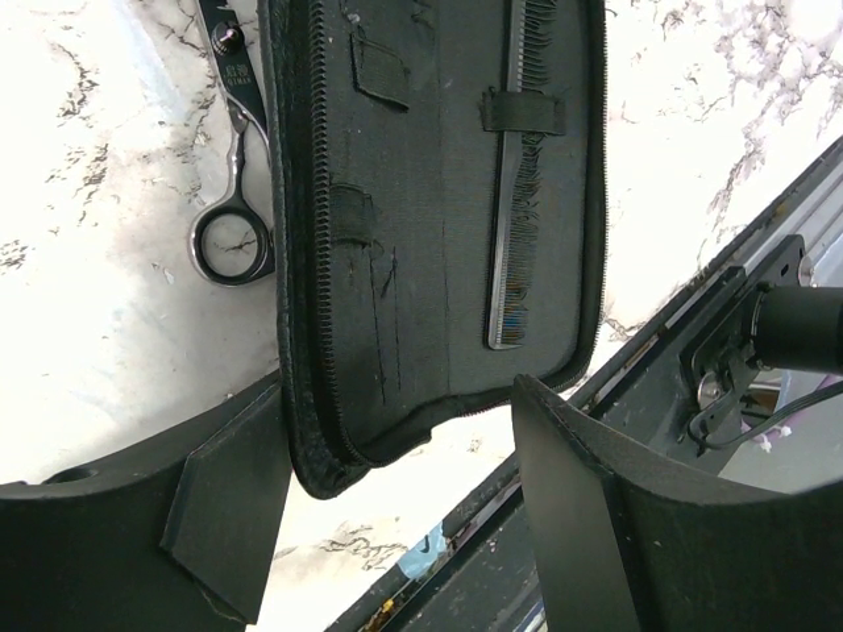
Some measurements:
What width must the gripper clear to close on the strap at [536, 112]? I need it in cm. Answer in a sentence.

The strap at [536, 112] has a width of 1.6 cm.

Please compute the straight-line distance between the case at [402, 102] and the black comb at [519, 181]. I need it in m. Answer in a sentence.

Between the case at [402, 102] and the black comb at [519, 181], the distance is 0.067 m.

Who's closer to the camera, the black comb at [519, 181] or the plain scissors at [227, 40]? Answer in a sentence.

Between the plain scissors at [227, 40] and the black comb at [519, 181], the nearer to the camera turns out to be the plain scissors.

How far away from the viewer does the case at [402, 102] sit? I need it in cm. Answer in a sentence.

In this image, the depth of the case at [402, 102] is roughly 18.4 cm.

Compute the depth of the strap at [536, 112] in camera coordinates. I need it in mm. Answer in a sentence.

The estimated depth of the strap at [536, 112] from the camera is 225 mm.

